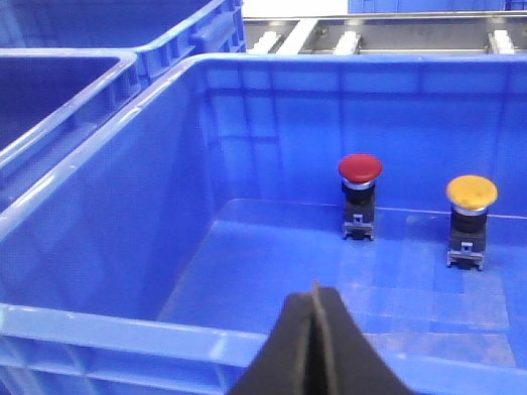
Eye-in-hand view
> I need the width of the red-capped button near <359, 167>.
Measured across, the red-capped button near <359, 167> comes to 1.4 inches.
> Tell me which of the red-capped button near <359, 167> and the blue box near <16, 12> is more distant from the lens.
From the camera's viewpoint, the farther of the red-capped button near <359, 167> and the blue box near <16, 12> is the blue box.
> How far from the red-capped button near <359, 167> is the yellow button near <473, 192>?
A straight line from the yellow button near <473, 192> to the red-capped button near <359, 167> would be 3.7 inches long.
> Please tell me the depth of the yellow button near <473, 192> as seen from the camera.
The depth of the yellow button near <473, 192> is 14.8 inches.
